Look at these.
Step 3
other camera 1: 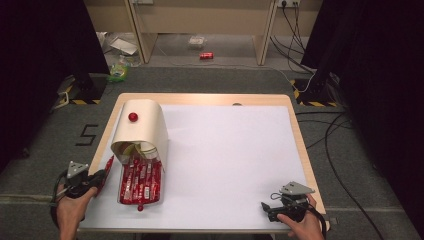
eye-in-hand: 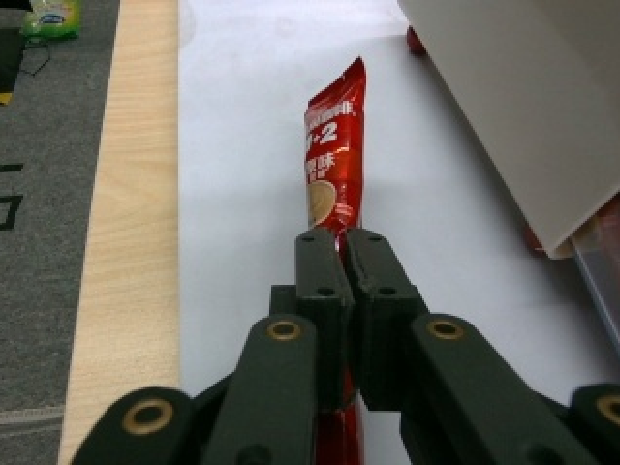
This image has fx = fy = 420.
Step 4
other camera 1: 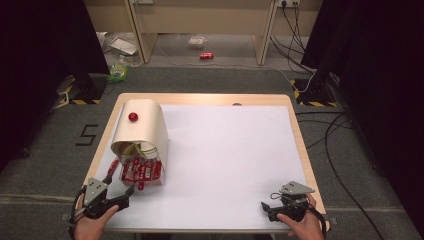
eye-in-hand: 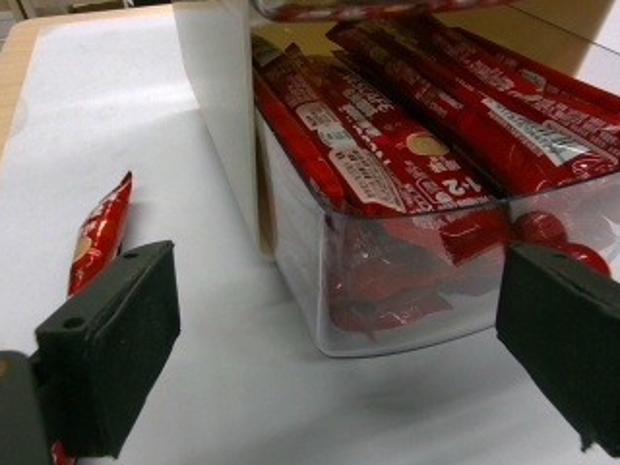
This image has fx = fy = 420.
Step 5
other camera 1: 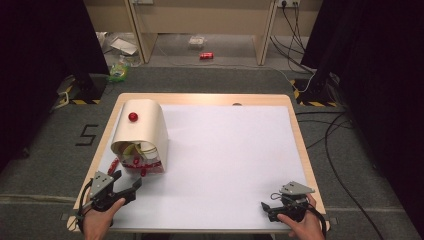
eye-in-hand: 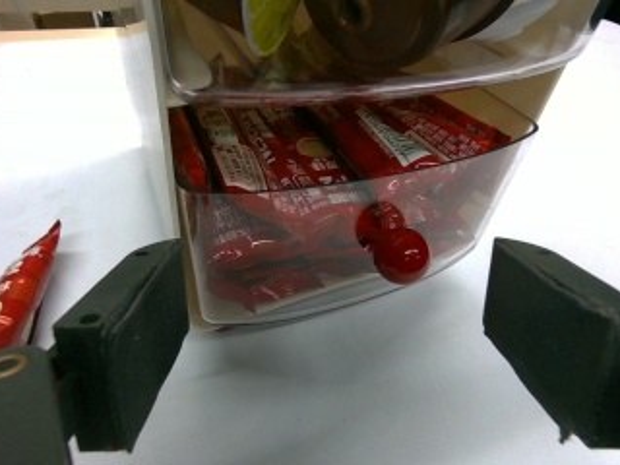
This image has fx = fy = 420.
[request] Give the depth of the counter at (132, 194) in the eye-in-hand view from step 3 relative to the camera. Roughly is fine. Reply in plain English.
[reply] Measured from the camera, the counter at (132, 194) in the eye-in-hand view from step 3 is 18cm away.
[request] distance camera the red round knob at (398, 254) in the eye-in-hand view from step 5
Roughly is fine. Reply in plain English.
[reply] The distance from the camera to the red round knob at (398, 254) in the eye-in-hand view from step 5 is 12cm.
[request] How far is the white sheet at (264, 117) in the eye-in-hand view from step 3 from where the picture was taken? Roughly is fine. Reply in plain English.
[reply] From where the picture was taken, the white sheet at (264, 117) in the eye-in-hand view from step 3 is about 19cm away.
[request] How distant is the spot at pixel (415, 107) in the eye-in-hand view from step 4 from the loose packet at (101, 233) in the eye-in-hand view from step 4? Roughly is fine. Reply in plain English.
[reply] The real-world distance between the loose packet at (101, 233) in the eye-in-hand view from step 4 and the spot at pixel (415, 107) in the eye-in-hand view from step 4 is approximately 13cm.
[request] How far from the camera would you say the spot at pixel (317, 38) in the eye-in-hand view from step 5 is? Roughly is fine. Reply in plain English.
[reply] The camera's distance to the spot at pixel (317, 38) in the eye-in-hand view from step 5 comes out to 10cm.
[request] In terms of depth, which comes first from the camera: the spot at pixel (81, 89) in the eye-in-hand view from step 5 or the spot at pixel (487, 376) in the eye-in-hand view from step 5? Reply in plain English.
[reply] Comparing the spot at pixel (81, 89) in the eye-in-hand view from step 5 with the spot at pixel (487, 376) in the eye-in-hand view from step 5, the nearer to the camera is the spot at pixel (487, 376) in the eye-in-hand view from step 5.
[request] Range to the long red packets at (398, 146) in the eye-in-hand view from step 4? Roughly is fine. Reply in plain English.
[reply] The long red packets at (398, 146) in the eye-in-hand view from step 4 is at a depth of 14cm.
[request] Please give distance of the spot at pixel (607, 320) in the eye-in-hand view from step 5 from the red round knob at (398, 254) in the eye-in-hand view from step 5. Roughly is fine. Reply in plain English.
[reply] As the crow flies, the spot at pixel (607, 320) in the eye-in-hand view from step 5 to the red round knob at (398, 254) in the eye-in-hand view from step 5 is 6cm.
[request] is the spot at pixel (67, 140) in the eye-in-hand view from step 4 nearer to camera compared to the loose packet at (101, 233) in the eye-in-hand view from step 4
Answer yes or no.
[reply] No
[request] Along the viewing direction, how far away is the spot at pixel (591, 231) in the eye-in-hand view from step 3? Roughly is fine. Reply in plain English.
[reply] In camera coordinates, the spot at pixel (591, 231) in the eye-in-hand view from step 3 has a depth of 12cm.
